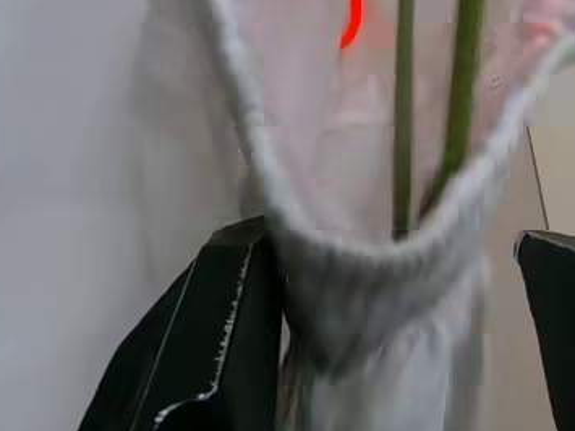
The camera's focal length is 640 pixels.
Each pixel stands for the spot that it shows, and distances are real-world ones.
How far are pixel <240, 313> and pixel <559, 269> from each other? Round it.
Looks like 0.04 m.

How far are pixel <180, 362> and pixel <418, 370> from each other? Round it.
Looks like 0.04 m.

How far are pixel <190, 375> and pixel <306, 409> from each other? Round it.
Looks like 0.03 m.

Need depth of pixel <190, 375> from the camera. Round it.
Pixel <190, 375> sits about 0.06 m away.

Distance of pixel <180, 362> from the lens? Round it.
It's about 0.07 m away.

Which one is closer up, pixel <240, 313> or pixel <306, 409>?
Pixel <240, 313>, it seems.

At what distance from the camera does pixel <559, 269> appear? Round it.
Somewhere near 0.08 m.

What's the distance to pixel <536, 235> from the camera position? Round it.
I'd estimate 0.09 m.

